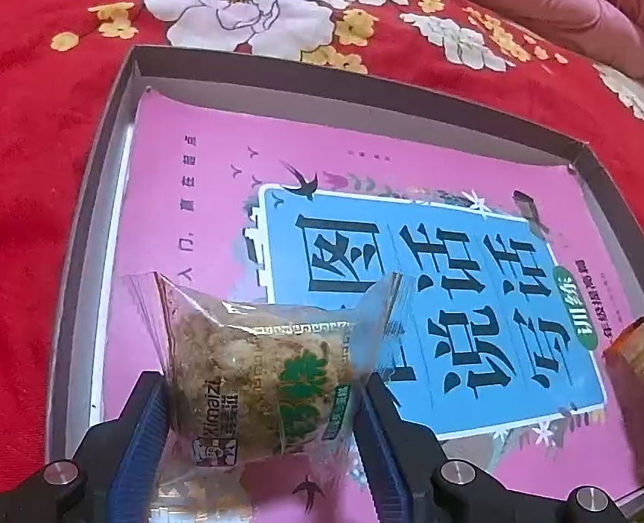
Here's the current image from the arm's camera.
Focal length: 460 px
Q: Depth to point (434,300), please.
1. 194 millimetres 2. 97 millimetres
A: 1
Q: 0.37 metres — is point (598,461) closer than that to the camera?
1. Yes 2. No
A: 1
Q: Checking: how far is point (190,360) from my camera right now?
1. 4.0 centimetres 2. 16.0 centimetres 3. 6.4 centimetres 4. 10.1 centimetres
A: 4
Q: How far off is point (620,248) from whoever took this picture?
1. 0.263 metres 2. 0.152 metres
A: 1
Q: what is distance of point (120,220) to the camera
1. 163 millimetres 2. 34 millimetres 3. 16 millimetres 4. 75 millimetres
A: 1
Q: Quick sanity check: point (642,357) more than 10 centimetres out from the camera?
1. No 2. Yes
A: 2
